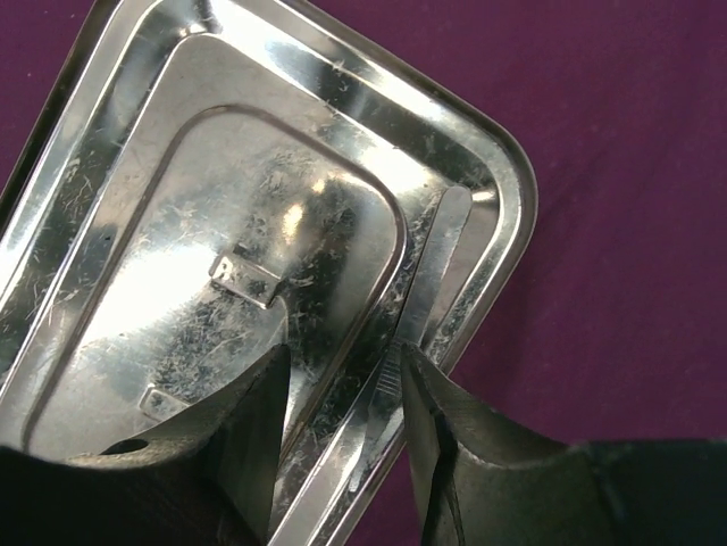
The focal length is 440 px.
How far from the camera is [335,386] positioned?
17.2cm

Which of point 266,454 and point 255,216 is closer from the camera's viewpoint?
point 266,454

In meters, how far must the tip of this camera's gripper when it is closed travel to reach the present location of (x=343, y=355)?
0.02

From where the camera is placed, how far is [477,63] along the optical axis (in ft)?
0.52

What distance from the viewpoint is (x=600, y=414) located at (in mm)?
181

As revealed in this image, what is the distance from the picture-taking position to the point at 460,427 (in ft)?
0.26

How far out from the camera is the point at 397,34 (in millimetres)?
157

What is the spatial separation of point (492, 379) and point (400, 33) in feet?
0.44

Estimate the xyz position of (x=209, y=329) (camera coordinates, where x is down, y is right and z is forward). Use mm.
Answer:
(20, -62, 169)

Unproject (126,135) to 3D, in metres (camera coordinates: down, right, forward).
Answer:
(-0.051, -0.088, 0.158)

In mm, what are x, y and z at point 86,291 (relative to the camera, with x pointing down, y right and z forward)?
(6, -107, 165)

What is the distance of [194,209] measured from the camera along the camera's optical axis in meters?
0.16

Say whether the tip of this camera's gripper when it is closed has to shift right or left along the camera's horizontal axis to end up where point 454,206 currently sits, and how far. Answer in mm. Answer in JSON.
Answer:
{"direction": "right", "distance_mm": 39}

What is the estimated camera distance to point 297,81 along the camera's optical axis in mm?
156

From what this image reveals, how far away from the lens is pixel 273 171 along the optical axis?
0.528 feet

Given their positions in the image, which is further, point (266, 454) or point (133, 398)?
point (133, 398)

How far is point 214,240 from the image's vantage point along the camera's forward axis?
0.538ft

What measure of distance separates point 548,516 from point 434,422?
0.04 m

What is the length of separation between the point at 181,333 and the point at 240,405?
0.09 meters

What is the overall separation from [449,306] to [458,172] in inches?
1.94

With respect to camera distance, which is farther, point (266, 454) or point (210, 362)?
point (210, 362)

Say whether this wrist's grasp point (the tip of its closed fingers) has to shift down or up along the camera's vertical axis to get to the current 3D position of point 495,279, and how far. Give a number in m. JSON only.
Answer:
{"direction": "up", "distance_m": 0.023}

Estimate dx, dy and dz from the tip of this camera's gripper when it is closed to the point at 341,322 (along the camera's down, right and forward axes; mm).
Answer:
(-7, -3, 20)

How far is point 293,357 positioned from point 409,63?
0.12 metres

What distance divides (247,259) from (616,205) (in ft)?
0.47
